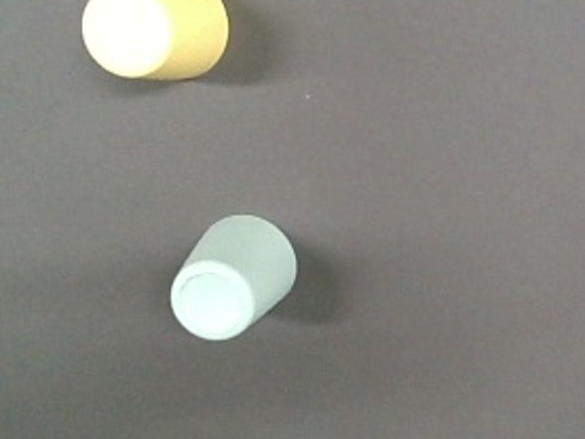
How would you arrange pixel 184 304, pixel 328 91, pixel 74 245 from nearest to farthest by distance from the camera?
1. pixel 184 304
2. pixel 328 91
3. pixel 74 245

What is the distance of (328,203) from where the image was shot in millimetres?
612

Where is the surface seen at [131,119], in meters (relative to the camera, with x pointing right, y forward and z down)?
(-0.114, 0.626, -0.074)

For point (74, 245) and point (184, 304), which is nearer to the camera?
point (184, 304)

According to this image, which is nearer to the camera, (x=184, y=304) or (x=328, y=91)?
(x=184, y=304)

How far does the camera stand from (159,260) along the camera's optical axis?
653mm

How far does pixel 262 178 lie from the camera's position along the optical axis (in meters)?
0.617

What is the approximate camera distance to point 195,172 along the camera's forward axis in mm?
627

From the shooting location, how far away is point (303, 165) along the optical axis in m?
0.608

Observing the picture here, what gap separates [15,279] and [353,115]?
0.979 ft

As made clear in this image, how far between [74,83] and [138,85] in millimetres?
47

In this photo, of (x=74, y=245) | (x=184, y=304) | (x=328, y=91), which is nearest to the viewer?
(x=184, y=304)

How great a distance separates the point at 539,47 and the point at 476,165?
0.095 metres

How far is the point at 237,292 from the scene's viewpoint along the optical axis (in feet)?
1.782

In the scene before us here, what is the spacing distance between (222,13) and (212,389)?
293mm

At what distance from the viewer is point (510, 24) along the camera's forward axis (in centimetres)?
54.7

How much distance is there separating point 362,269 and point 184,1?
0.750 ft

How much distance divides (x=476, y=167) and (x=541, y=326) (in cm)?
13.3

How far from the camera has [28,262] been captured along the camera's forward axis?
2.219ft

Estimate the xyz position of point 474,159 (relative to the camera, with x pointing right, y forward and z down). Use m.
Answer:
(0.131, 0.578, -0.044)

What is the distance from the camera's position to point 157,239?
64.9 cm

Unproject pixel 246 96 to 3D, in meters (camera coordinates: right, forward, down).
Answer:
(-0.032, 0.603, -0.089)
